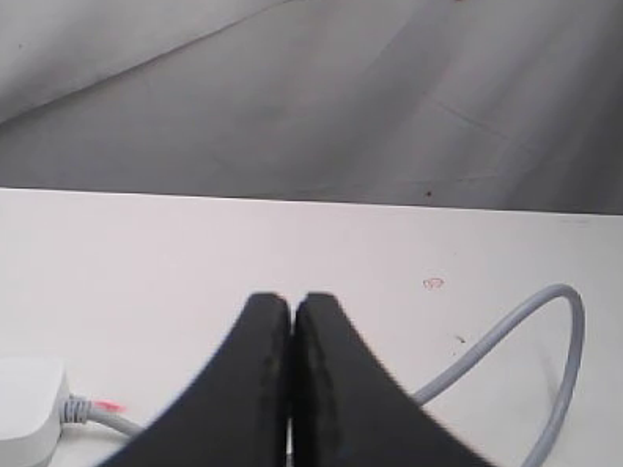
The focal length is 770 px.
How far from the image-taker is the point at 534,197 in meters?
0.952

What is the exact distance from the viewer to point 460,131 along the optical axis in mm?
921

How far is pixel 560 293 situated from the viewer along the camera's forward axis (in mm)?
467

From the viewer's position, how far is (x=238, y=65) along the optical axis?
902 millimetres

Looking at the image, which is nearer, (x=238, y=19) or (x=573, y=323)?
(x=573, y=323)

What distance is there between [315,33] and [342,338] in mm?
815

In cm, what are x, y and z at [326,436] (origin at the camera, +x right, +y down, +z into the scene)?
(0.1, 2.0, 7.9)

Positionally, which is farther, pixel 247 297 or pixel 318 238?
pixel 318 238

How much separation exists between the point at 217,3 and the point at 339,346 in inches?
32.52

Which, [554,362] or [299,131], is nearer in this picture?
[554,362]

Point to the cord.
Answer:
(576,354)

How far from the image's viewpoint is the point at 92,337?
0.506m

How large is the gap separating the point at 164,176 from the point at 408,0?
36.9 centimetres

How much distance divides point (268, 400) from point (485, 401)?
1.306 feet

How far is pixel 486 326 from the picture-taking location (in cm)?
52.7

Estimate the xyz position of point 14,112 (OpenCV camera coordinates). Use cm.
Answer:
(-36.6, -14.9, 94.0)

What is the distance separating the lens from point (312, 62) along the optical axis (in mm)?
895

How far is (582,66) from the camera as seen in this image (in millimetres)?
876
